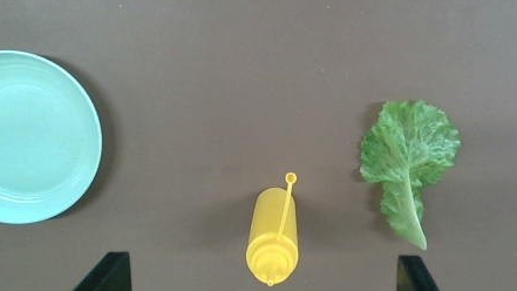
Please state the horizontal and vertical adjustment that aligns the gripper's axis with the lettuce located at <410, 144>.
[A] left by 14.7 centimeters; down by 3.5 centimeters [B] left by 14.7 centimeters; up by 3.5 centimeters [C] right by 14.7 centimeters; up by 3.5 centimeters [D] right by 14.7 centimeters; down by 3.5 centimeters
D
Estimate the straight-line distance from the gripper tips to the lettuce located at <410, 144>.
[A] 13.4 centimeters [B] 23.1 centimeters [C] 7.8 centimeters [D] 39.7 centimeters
D
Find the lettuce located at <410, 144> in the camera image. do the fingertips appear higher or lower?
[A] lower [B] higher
A
